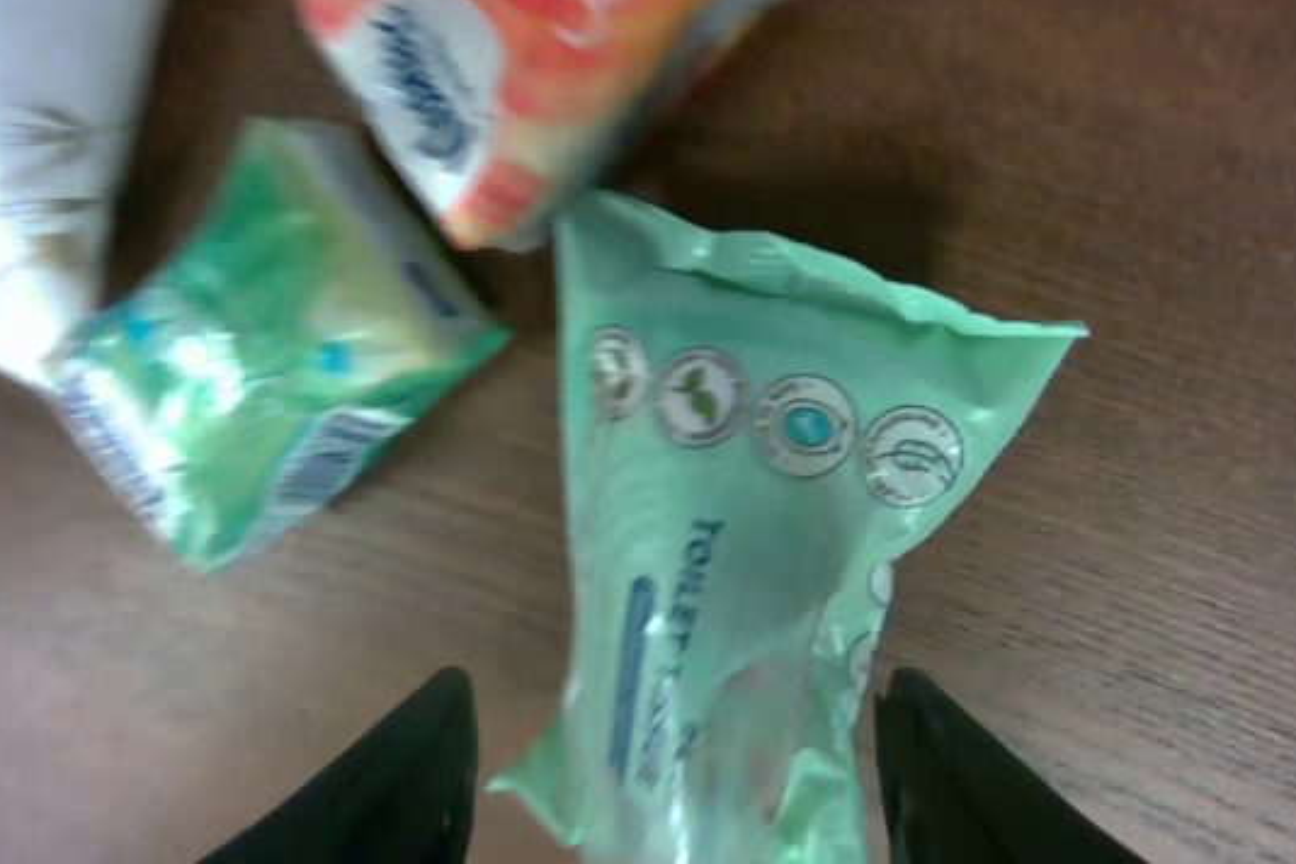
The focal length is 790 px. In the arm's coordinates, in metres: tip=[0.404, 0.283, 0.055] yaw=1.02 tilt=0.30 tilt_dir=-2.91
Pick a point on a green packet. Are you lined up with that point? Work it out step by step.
Green packet: at (248, 377)
Where the gripper would land: (685, 659)
Error right in the image ≈ -0.076 m
Error up in the image ≈ 0.034 m
Image right, in the arm's axes = (cos(yaw), sin(yaw)) = (cos(1.02), sin(1.02)) = (0.523, 0.852)
Image up, in the arm's axes = (-sin(yaw), cos(yaw)) = (-0.852, 0.523)
Move = error right · image right + error up · image up = -0.076 · (0.523, 0.852) + 0.034 · (-0.852, 0.523) = (-0.069, -0.047) m
Goal = tip + move = (0.404, 0.283) + (-0.069, -0.047) = (0.335, 0.236) m
Length of the move = √((-0.069)² + (-0.047)²) = 0.083 m
Lined up (within 0.02 m)? 0.083 ≥ 0.02, so no
